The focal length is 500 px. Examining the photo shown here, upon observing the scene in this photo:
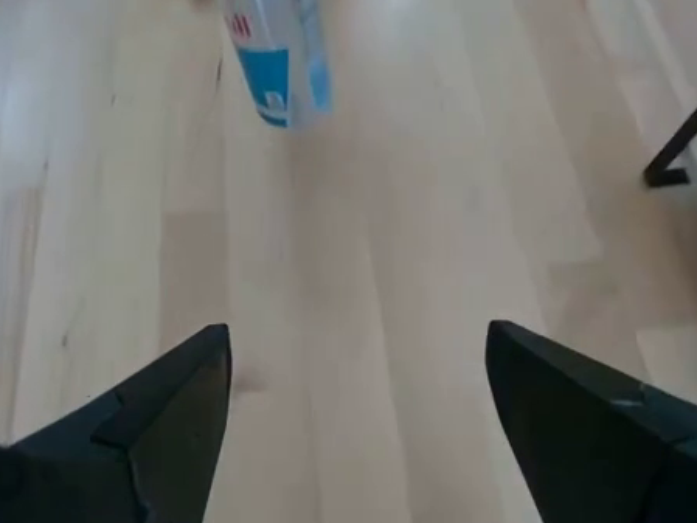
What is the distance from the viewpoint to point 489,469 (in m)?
0.273

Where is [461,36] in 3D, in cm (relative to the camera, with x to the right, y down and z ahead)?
(8.6, -17.3, 39.7)

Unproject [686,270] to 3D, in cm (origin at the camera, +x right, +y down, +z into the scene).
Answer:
(19.9, 0.6, 31.1)

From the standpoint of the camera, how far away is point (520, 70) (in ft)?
1.245

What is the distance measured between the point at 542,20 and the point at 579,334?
0.812 feet

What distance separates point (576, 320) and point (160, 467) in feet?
0.930

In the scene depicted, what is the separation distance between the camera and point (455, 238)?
328 millimetres

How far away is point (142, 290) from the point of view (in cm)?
32.5

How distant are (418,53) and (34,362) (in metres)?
0.350

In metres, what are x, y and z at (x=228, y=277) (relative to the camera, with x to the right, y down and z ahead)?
(-0.079, 0.010, 0.326)

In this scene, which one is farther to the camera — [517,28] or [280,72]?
[517,28]

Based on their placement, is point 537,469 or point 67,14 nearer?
point 537,469

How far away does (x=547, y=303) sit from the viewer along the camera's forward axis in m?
0.308

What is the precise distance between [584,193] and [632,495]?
30.4cm

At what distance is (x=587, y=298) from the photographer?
308 mm

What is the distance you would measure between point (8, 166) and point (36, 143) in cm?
2.8

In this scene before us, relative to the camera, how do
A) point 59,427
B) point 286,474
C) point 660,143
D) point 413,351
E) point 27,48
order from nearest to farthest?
point 59,427 → point 286,474 → point 413,351 → point 660,143 → point 27,48

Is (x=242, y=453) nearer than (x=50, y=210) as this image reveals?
Yes

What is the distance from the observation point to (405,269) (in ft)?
1.054

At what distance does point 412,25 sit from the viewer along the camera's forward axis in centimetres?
40.5

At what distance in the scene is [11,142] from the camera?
384 millimetres

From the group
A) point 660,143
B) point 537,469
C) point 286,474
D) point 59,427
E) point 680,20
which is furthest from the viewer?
point 680,20

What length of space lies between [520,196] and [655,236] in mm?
82
